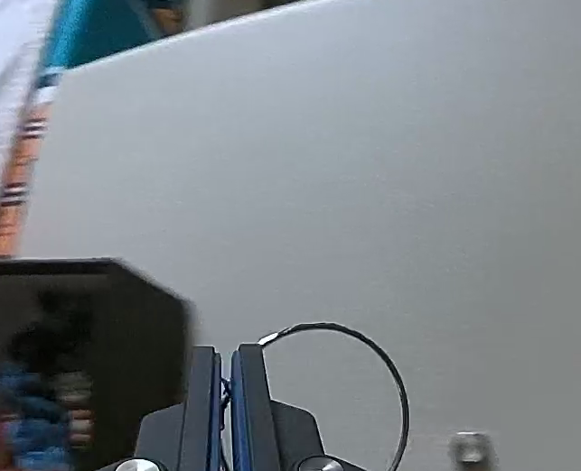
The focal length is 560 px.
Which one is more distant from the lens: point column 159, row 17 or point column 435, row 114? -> point column 159, row 17
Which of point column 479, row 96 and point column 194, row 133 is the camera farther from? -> point column 194, row 133
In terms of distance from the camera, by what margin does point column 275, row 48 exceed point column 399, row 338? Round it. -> 0.08 m
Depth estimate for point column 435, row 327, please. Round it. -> 0.20 m
